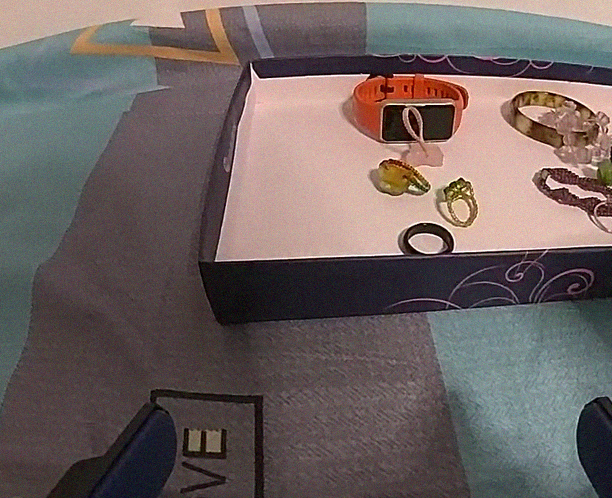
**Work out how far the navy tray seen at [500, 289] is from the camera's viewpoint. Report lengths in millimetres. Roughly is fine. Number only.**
178

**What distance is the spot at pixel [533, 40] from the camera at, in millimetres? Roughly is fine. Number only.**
348

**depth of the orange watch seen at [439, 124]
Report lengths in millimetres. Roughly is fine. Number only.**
264

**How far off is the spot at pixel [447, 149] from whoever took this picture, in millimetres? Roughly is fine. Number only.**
268

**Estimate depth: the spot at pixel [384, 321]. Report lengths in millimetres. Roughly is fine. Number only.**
186

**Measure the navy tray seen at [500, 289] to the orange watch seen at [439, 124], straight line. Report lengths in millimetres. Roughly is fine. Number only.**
121

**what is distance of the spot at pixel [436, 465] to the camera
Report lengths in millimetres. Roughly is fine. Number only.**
142

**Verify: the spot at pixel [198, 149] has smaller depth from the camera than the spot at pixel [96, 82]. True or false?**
True.

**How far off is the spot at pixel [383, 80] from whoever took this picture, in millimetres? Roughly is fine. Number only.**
303

